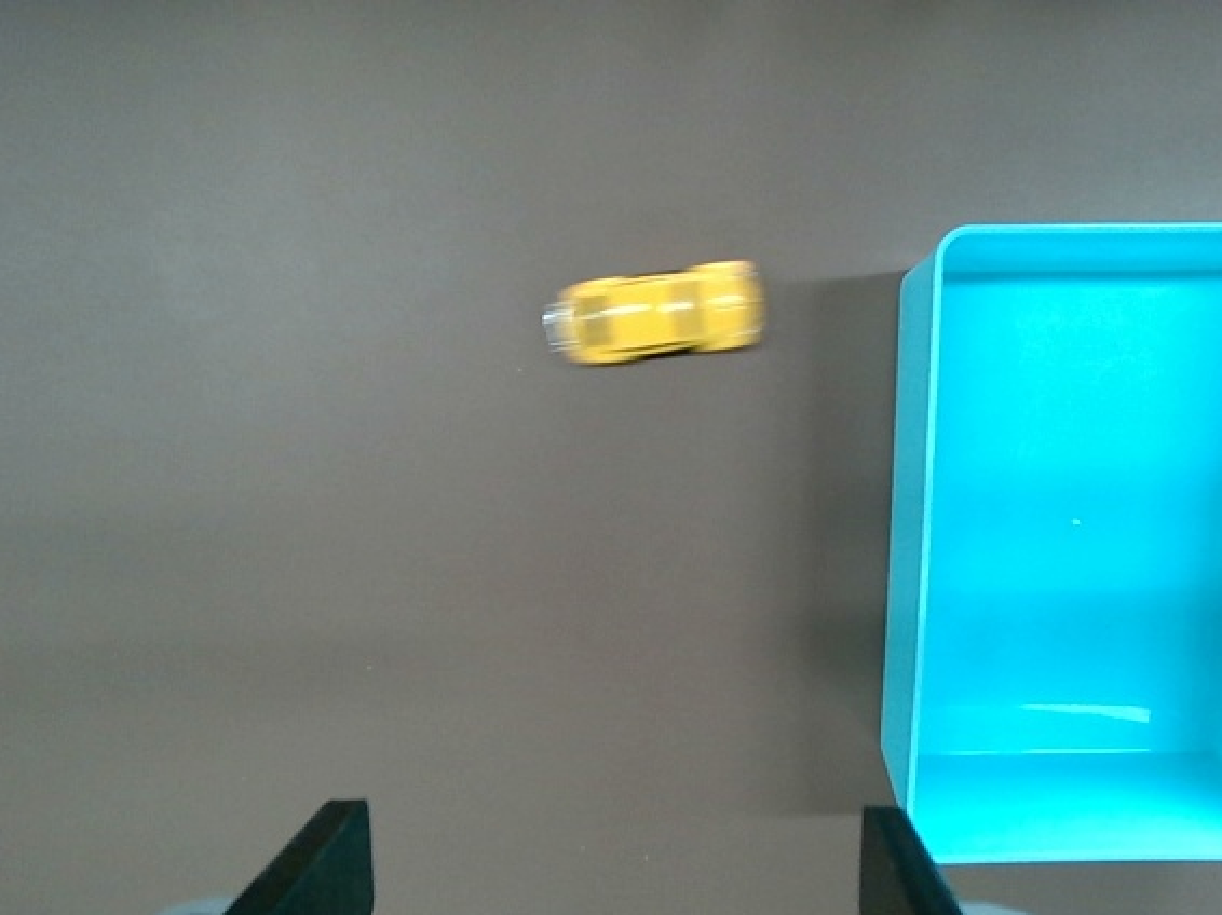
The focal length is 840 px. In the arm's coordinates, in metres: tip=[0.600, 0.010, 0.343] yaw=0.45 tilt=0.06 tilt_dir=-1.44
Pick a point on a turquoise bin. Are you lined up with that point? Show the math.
Turquoise bin: at (916, 562)
Going straight down, the gripper lands at: (665, 521)
Offset right in the image ≈ 0.129 m
Offset up in the image ≈ -0.008 m
Image right, in the arm's axes = (cos(yaw), sin(yaw)) = (cos(0.45), sin(0.45)) = (0.900, 0.435)
Image up, in the arm's axes = (-sin(yaw), cos(yaw)) = (-0.435, 0.900)
Move = offset right × image right + offset up × image up = 0.129 × (0.900, 0.435) + (-0.008) × (-0.435, 0.900) = (0.120, 0.049) m
Goal = tip + move = (0.600, 0.010) + (0.120, 0.049) = (0.720, 0.059) m
Length of the move = √(0.120² + 0.049²) = 0.130 m
Lined up (within 0.02 m)? 0.130 ≥ 0.02, so no
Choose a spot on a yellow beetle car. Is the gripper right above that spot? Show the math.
Yellow beetle car: at (655, 318)
Going straight down, the gripper lands at: (665, 521)
Offset right in the image ≈ -0.005 m
Offset up in the image ≈ 0.119 m
Image right, in the arm's axes = (cos(yaw), sin(yaw)) = (cos(0.45), sin(0.45)) = (0.900, 0.435)
Image up, in the arm's axes = (-sin(yaw), cos(yaw)) = (-0.435, 0.900)
Move = offset right × image right + offset up × image up = -0.005 × (0.900, 0.435) + 0.119 × (-0.435, 0.900) = (-0.056, 0.105) m
Goal = tip + move = (0.600, 0.010) + (-0.056, 0.105) = (0.544, 0.115) m
Length of the move = √((-0.056)² + 0.105²) = 0.119 m
Lined up (within 0.02 m)? 0.119 ≥ 0.02, so no
